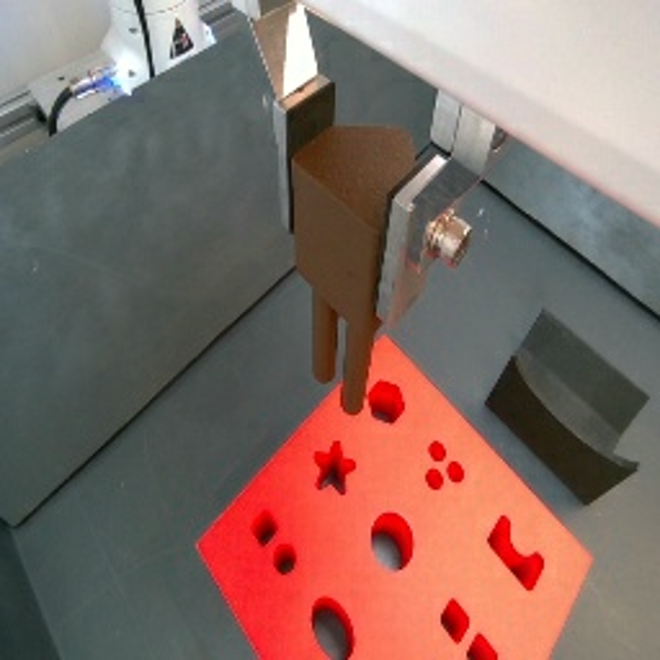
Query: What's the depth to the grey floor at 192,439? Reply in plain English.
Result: I'd say 41.2 cm.
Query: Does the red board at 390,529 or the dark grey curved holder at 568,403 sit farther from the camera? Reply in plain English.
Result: The dark grey curved holder, I'd say.
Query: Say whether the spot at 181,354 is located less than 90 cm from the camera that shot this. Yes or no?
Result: Yes
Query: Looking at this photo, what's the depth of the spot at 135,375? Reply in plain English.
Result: Estimated at 41.1 cm.
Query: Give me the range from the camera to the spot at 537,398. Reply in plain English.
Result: About 37.9 cm.
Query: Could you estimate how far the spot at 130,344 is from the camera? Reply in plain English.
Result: 40.6 cm, roughly.
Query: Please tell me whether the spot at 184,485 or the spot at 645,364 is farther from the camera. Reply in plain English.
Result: That would be the spot at 645,364.
